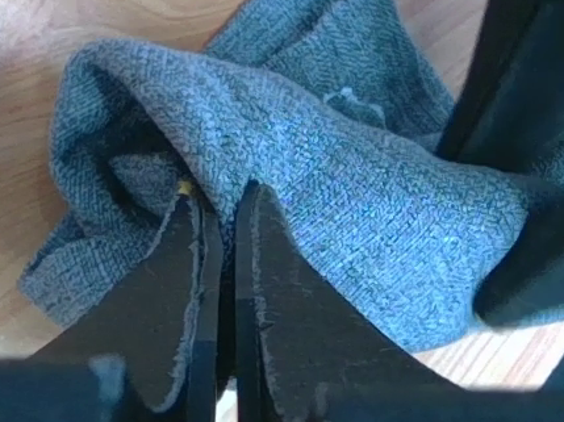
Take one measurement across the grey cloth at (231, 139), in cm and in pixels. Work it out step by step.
Real span ~ 9.4 cm
Endpoints: (74, 55), (482, 275)
Span in pixels = sqrt((482 - 74)**2 + (275 - 55)**2) = 464 px
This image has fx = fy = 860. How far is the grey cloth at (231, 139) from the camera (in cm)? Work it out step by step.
Distance from the camera = focal length * real span / span in pixels = 860 * 9.4 / 464 = 17.4 cm
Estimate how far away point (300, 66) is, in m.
0.204
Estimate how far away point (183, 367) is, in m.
0.075
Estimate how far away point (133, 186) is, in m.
0.165
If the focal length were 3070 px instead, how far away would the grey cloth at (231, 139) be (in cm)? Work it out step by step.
Distance from the camera = focal length * real span / span in pixels = 3070 * 9.4 / 464 = 62.2 cm
